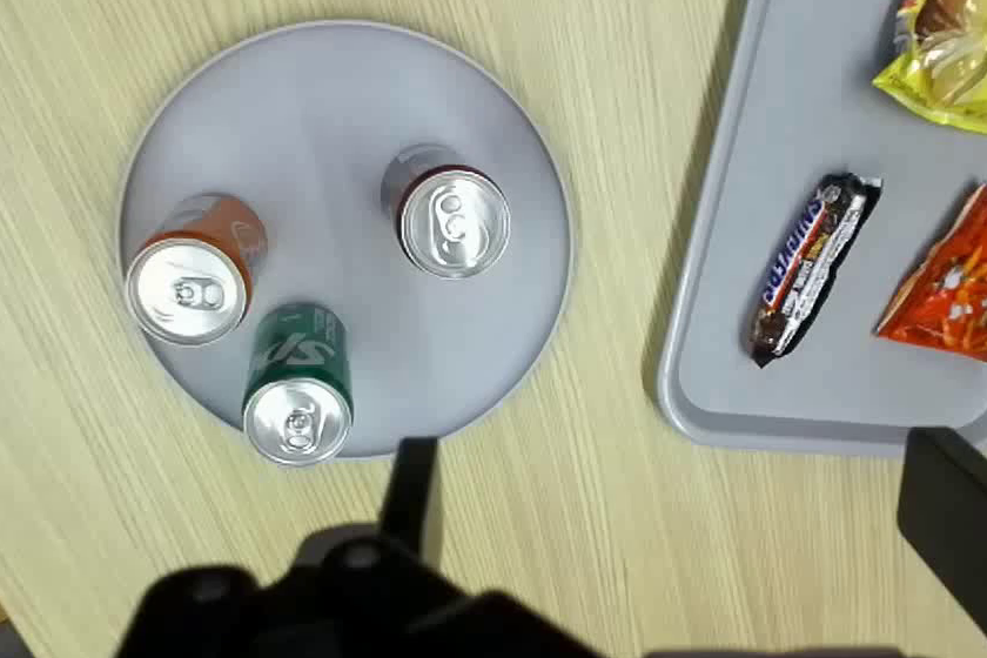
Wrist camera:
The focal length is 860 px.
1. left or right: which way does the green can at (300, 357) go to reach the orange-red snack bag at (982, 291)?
right
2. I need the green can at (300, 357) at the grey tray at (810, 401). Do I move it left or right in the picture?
right
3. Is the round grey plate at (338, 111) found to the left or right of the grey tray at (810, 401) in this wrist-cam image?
left
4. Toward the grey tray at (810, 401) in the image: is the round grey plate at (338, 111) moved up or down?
down
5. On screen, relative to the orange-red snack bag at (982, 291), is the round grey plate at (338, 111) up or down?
up
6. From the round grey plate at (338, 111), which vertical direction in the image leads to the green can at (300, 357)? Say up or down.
down
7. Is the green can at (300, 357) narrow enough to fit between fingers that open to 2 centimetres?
No
